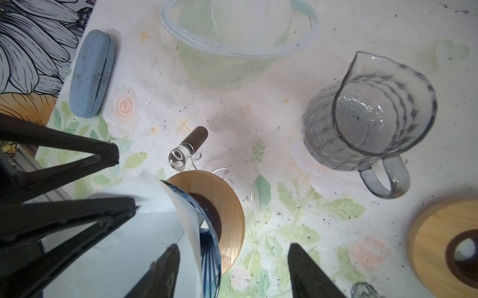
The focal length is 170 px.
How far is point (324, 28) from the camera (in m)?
0.242
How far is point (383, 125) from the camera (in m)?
0.224
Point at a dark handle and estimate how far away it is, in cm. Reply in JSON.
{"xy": [199, 135], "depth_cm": 22.9}
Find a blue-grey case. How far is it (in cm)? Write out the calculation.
Position in the image: (90, 74)
Opposite edges: (79, 116), (103, 32)
Size in the image = sqrt((103 - 79)**2 + (116 - 32)**2) = 87 px
Actual size ~ 15.8 cm
Distance = focal length * actual size / size in the image = 170 * 15.8 / 87 = 30.9 cm
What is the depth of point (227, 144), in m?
0.281
